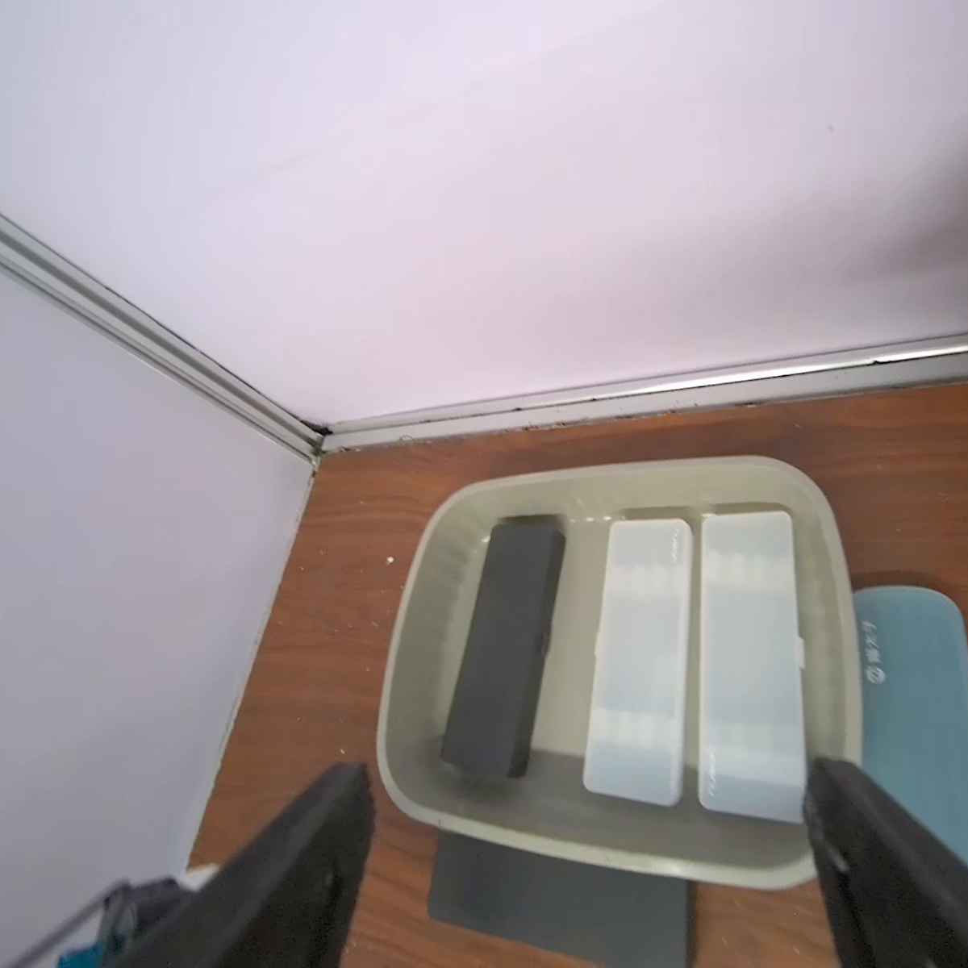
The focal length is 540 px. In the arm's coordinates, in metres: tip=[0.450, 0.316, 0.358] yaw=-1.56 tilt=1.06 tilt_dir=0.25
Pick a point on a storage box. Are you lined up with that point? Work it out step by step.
Storage box: pixel (612, 477)
Where the gripper would land if lowered vertically: (759, 830)
Offset right in the image ≈ -0.068 m
Offset up in the image ≈ 0.231 m
Image right, in the arm's axes = (cos(yaw), sin(yaw)) = (cos(-1.56), sin(-1.56)) = (0.011, -1.000)
Image up, in the arm's axes = (-sin(yaw), cos(yaw)) = (1.000, 0.011)
Move = offset right * image right + offset up * image up = -0.068 * (0.011, -1.000) + 0.231 * (1.000, 0.011) = (0.230, 0.071) m
New position = tip + move = (0.450, 0.316) + (0.230, 0.071) = (0.680, 0.387) m
Distance to move = sqrt(0.230^2 + 0.071^2) = 0.241 m
Lined up (within 0.02 m)? 0.241 >= 0.02, so no
